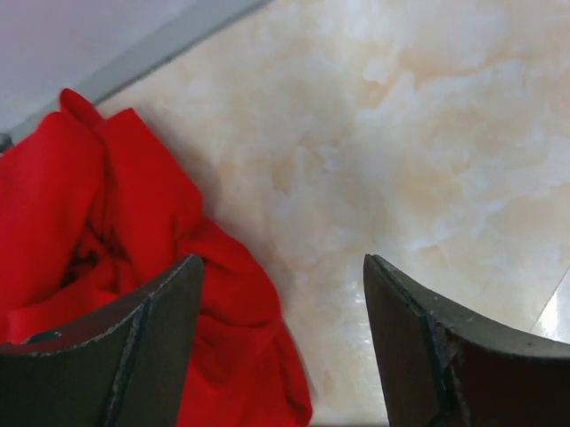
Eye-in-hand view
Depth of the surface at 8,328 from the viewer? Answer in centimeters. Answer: 18.5 cm
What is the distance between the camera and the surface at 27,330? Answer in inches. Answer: 7.0 in
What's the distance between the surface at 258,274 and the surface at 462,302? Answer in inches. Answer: 3.8 in
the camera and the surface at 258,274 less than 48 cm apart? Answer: yes
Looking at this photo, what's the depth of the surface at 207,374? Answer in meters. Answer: 0.164 m
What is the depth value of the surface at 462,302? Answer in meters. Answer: 0.171 m
